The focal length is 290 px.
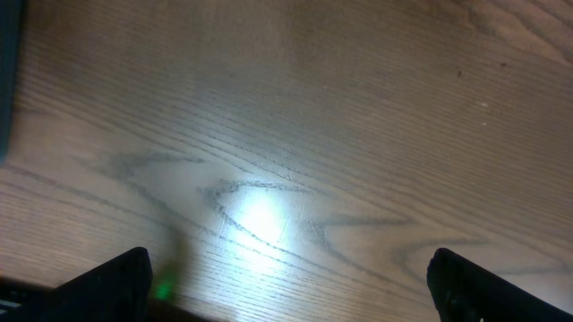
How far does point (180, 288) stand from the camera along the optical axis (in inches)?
12.60

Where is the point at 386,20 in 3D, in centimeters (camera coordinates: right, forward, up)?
(8.0, 23.7, 11.6)

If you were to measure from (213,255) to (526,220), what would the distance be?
0.33m

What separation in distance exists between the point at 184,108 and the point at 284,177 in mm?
110

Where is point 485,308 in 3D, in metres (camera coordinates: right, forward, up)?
(0.047, 0.068, -0.035)

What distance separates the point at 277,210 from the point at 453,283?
0.22m

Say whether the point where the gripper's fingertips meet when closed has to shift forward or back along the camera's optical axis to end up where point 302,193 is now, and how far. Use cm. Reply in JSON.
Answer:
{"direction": "forward", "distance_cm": 19.0}

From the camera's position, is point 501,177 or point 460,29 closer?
point 460,29

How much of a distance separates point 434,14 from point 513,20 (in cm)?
6.7

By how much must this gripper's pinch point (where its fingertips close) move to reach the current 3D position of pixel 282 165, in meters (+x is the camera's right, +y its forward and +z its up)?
(-0.005, 0.181, 0.030)

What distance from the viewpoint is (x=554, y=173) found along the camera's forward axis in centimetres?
28.3

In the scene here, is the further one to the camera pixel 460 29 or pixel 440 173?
pixel 440 173

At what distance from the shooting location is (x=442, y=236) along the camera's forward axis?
303mm

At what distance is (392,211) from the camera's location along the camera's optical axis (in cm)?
29.3

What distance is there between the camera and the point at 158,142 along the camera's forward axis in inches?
10.51

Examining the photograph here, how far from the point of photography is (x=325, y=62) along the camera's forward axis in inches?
9.72

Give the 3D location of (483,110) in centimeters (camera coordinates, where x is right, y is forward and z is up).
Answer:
(17.7, 26.2, 4.7)

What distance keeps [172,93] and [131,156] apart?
7.4 centimetres

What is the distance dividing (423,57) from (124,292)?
0.26m

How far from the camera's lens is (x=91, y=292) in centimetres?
6.9

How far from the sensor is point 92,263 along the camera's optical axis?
1.010ft

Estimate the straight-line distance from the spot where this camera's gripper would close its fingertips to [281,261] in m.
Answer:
0.23

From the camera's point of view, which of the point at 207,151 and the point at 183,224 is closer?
the point at 207,151

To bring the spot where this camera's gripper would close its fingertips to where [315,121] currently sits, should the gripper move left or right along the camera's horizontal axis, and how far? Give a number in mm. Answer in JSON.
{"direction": "right", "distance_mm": 26}

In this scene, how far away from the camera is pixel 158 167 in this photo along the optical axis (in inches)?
10.81
